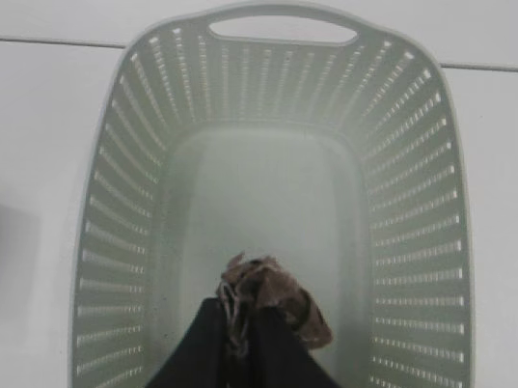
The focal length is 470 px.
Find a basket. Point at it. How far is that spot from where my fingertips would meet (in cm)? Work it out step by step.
Where the fingertips would meet: pixel (234, 313), depth ≈ 12.1 cm
Basket: pixel (307, 153), depth ≈ 28.8 cm
Forward = object depth − fingertip depth = 28.8 − 12.1 = 16.7 cm
Right of the fingertips ≈ 4.3 cm
Down from the fingertips ≈ -6.2 cm
Distance = √(forward² + right² + down²) = √(16.7² + 4.3² + (-6.2)²) = 18.3 cm
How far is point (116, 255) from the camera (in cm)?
22.5
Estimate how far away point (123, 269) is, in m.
0.235
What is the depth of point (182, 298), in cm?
27.0
